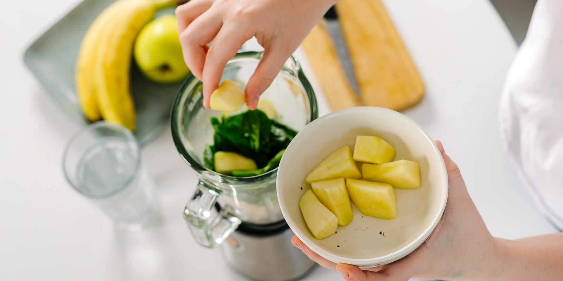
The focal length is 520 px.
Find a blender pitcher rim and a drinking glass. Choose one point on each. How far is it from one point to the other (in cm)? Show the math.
Blender pitcher rim: at (196, 80), depth: about 46.1 cm
Drinking glass: at (111, 174), depth: about 61.0 cm
Gap in the image plane: about 15.7 cm
Depth gap = 61.0 - 46.1 = 14.9 cm
Straight-line distance = sqrt(gap in the image plane^2 + depth gap^2) = sqrt(15.7^2 + 14.9^2) = 21.6 cm
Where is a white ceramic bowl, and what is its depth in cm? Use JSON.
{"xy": [365, 226], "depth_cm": 38.4}
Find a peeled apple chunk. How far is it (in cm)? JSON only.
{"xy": [394, 174], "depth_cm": 37.5}
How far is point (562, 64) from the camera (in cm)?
50.6
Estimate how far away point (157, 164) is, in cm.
62.8
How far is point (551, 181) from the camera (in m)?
0.521
